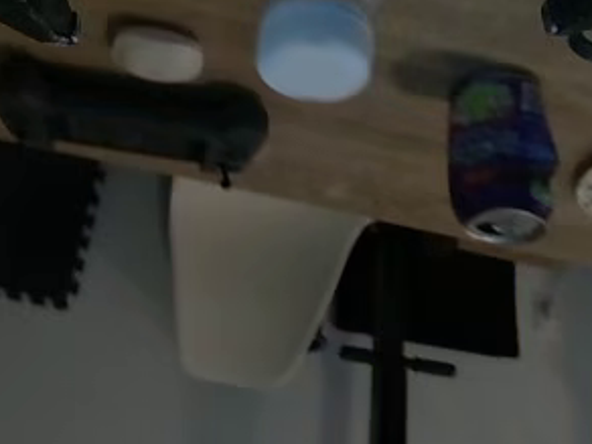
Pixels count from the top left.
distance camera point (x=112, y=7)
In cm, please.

I'd estimate 48.7 cm.

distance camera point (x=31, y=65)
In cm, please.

The depth is 55.8 cm.

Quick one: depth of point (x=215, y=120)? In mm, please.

About 559 mm.

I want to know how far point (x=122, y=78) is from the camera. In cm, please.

I'd estimate 56.1 cm.

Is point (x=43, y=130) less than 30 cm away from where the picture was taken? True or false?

false

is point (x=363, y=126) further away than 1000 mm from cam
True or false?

false

